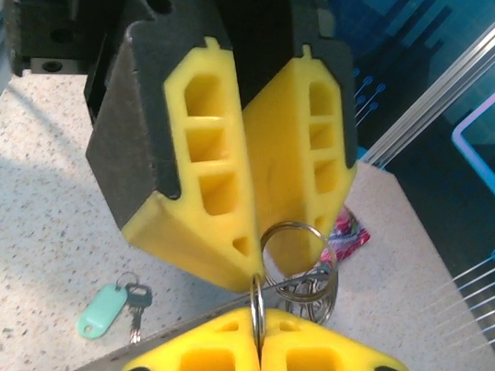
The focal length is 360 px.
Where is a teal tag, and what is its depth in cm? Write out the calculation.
Pixel: (103, 309)
Edges: (83, 336), (120, 287)
Apparent size = √((120 − 83)² + (336 − 287)²) = 61 px
True size ≈ 4.6 cm
Depth = focal length × true size ÷ apparent size = 360 × 4.6 ÷ 61 = 27.1 cm
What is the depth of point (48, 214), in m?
0.31
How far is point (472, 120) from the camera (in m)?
0.69
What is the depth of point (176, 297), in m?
0.32
